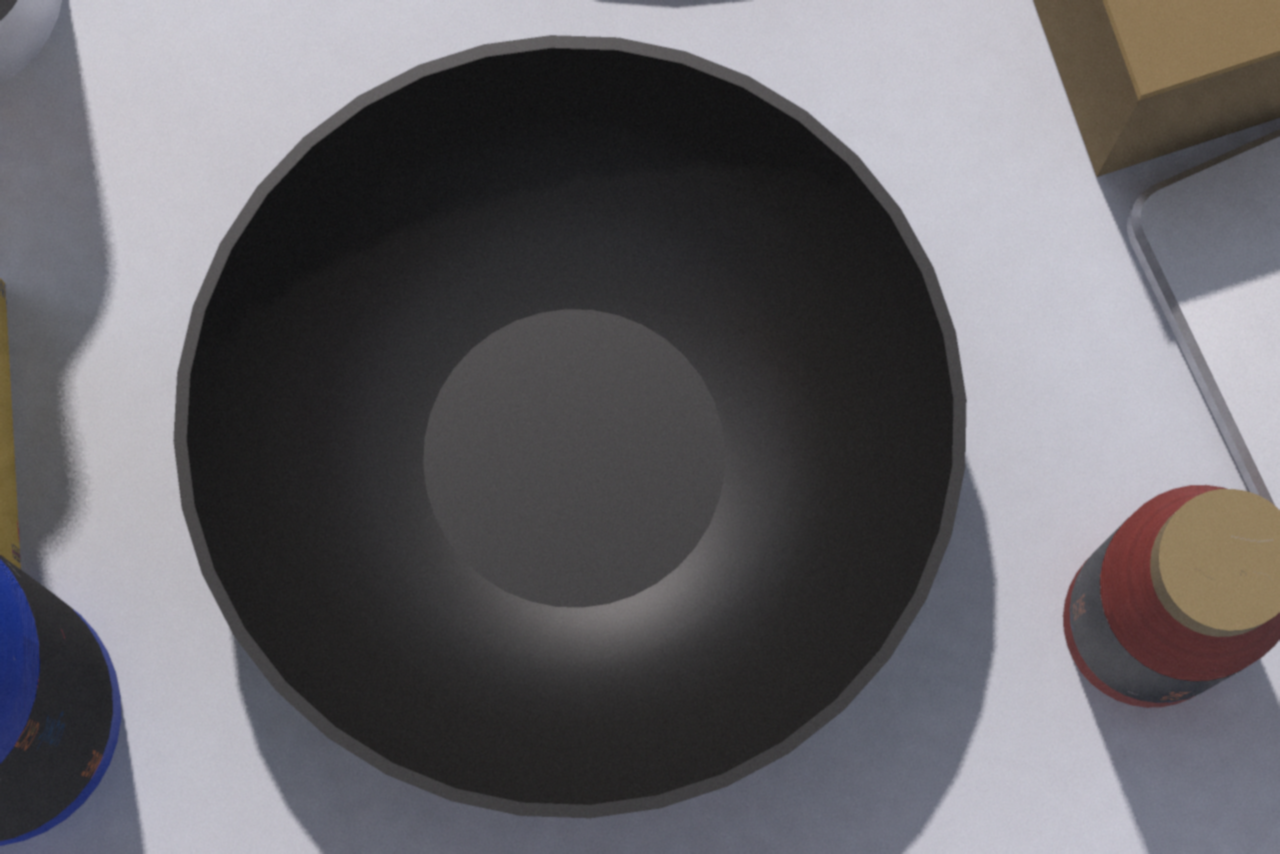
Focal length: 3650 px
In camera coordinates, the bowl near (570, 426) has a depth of thirty-five inches.
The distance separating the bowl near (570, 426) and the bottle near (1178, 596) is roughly seven inches.
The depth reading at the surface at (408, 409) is thirty-five inches.
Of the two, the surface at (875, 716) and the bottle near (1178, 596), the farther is the surface at (875, 716).
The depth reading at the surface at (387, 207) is thirty-four inches.
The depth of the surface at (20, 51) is thirty-five inches.
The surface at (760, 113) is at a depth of thirty-three inches.
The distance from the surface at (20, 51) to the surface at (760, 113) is seven inches.
